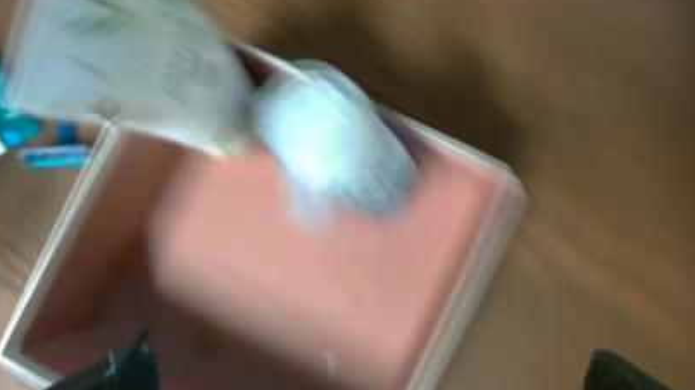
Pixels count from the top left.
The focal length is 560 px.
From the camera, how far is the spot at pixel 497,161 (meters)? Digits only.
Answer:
0.352
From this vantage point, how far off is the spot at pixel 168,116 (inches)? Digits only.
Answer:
8.6
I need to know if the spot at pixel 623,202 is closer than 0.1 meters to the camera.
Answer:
No
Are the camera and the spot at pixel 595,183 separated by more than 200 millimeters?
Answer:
Yes
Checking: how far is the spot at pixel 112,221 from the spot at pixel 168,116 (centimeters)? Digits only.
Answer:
13.2
